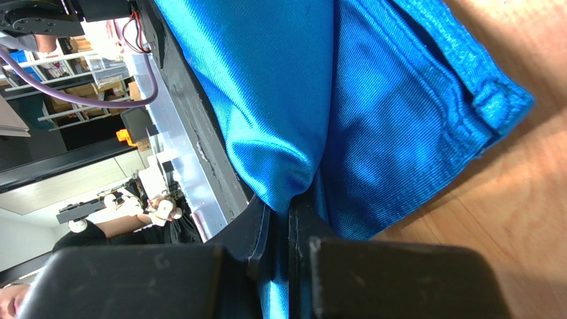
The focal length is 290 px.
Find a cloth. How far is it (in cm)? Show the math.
Location: (363, 98)
Edges: (228, 156), (494, 63)
Size in the image = √((494 − 228)² + (156 − 63)²) = 282 px
Real size ≈ 8.4 cm
Distance = focal length × real size ÷ size in the image = 290 × 8.4 ÷ 282 = 8.6 cm
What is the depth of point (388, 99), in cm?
8.7
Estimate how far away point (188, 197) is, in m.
0.706
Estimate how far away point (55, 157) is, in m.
4.108
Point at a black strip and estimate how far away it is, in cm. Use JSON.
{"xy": [22, 175], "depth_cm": 374.0}
